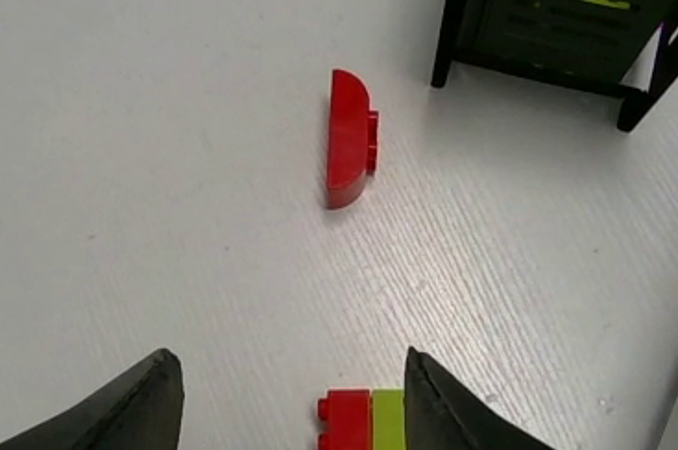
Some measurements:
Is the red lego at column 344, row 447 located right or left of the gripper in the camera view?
Right
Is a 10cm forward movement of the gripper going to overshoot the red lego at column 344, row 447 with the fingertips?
Yes
